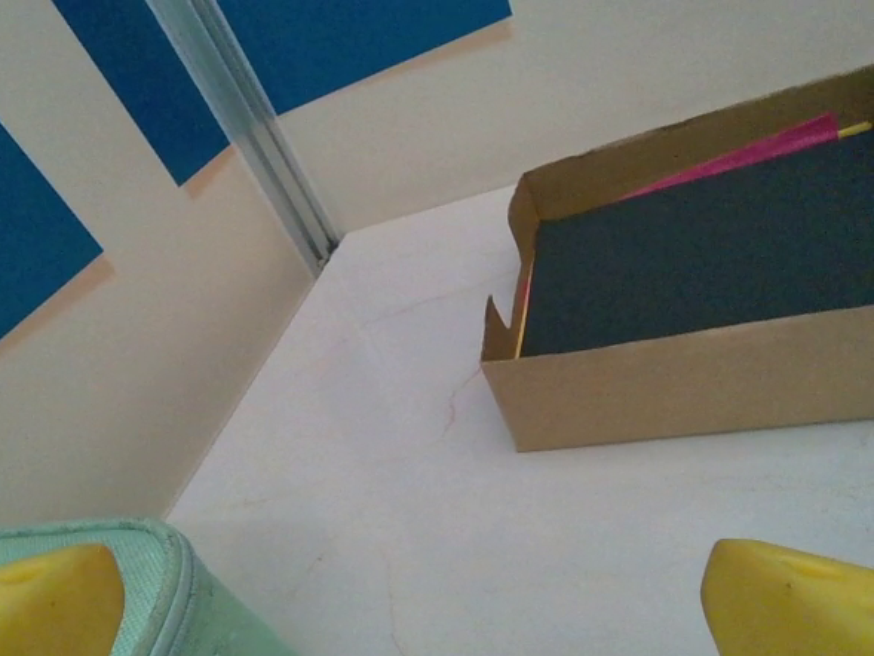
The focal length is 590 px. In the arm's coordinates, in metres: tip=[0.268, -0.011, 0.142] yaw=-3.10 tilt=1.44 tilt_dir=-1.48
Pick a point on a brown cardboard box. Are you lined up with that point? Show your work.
Brown cardboard box: pixel (796, 370)
Going straight down, the gripper lands: below the image
Error right in the image ≈ 0.118 m
Error up in the image ≈ 0.116 m
Image right, in the arm's axes = (cos(yaw), sin(yaw)) = (cos(-3.10), sin(-3.10)) = (-0.999, -0.042)
Image up, in the arm's axes = (-sin(yaw), cos(yaw)) = (0.042, -0.999)
Move = error right × image right + error up × image up = 0.118 × (-0.999, -0.042) + 0.116 × (0.042, -0.999) = (-0.113, -0.121) m
Goal = tip + move = (0.268, -0.011) + (-0.113, -0.121) = (0.155, -0.132) m
Length of the move = √((-0.113)² + (-0.121)²) = 0.166 m
Lined up (within 0.02 m)? 0.166 ≥ 0.02, so no
